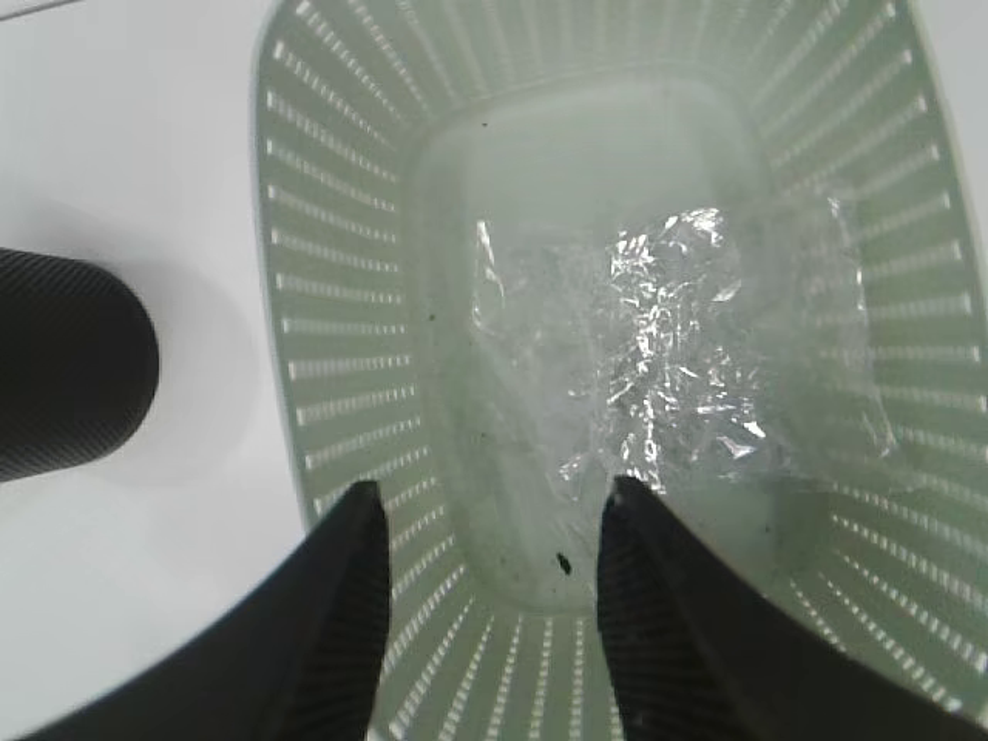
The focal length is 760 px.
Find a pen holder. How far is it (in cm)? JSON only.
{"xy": [62, 363], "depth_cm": 23.1}
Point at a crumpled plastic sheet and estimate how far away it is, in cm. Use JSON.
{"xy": [680, 363], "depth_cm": 25.0}
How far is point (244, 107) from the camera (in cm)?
27.6
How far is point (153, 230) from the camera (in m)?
0.282
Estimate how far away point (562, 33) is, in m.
0.230
